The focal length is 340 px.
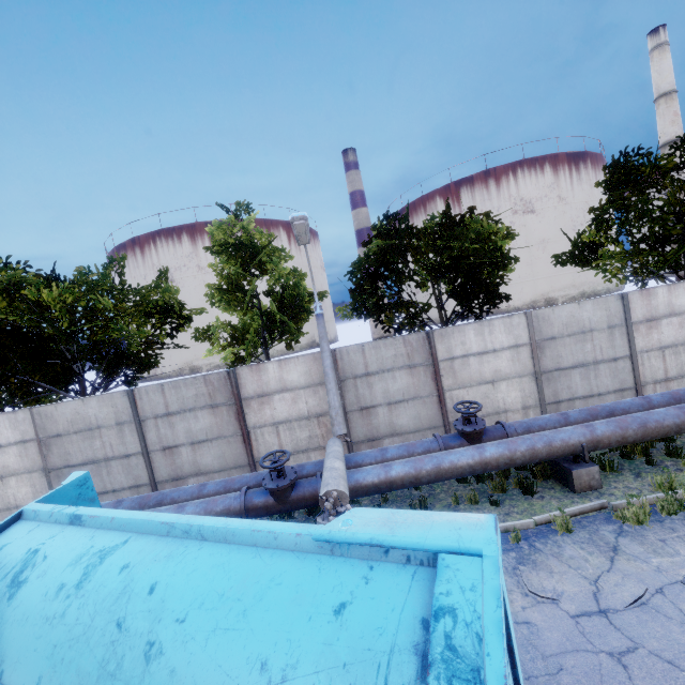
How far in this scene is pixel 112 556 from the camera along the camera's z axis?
322 cm

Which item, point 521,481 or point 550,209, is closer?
point 521,481

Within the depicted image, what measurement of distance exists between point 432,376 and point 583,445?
13.0 feet

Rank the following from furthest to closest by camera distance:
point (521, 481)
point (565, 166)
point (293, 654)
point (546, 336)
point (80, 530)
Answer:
1. point (565, 166)
2. point (546, 336)
3. point (521, 481)
4. point (80, 530)
5. point (293, 654)

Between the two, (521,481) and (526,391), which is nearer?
(521,481)

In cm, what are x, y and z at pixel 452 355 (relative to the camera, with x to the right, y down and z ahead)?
(319, 39, 997)

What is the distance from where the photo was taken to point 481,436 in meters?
7.98

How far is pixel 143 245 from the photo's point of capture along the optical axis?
71812 mm

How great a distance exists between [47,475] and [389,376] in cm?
1025

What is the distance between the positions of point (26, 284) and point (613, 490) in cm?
1662

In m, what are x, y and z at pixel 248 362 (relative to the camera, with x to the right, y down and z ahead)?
(-4.18, 0.88, 15.30)

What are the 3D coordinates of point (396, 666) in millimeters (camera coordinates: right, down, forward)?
(289, 1731, 1831)

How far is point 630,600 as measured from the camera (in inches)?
180

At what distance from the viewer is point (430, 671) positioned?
66.0 inches

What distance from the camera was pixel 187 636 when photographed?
7.74ft

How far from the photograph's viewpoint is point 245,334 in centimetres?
1616

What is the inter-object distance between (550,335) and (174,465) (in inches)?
456

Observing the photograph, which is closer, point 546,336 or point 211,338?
point 546,336

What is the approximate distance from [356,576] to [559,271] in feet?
277

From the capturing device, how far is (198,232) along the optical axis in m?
70.6

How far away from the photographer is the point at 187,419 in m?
9.80

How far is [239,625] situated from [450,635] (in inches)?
55.2

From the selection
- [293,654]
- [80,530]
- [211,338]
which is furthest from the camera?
[211,338]
